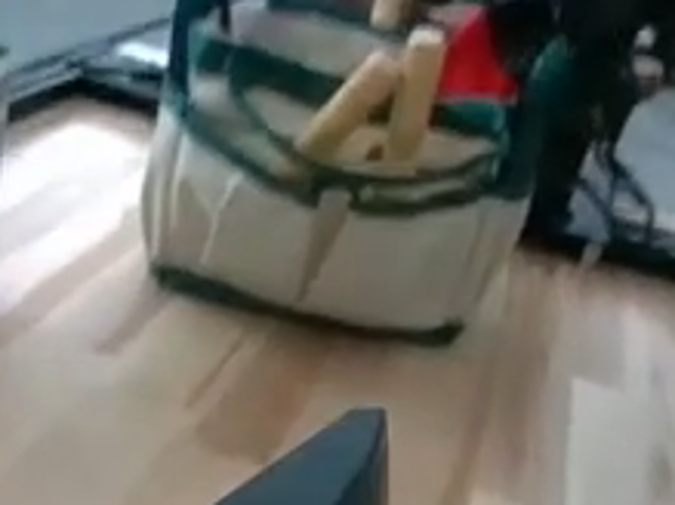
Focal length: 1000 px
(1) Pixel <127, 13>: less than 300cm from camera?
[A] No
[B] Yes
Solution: A
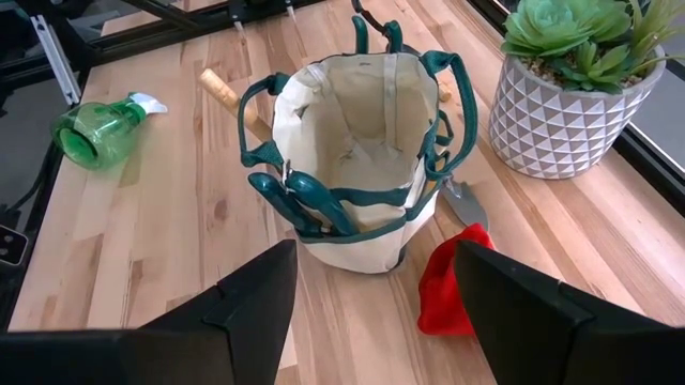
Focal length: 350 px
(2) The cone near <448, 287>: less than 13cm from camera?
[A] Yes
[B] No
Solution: B
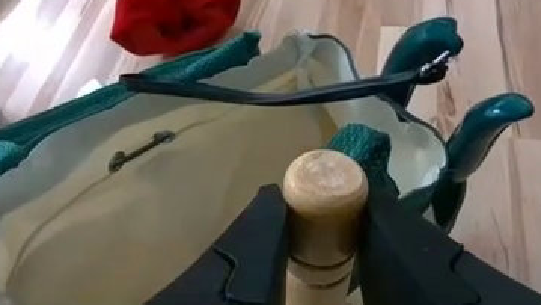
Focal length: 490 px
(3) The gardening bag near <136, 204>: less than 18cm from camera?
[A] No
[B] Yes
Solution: A
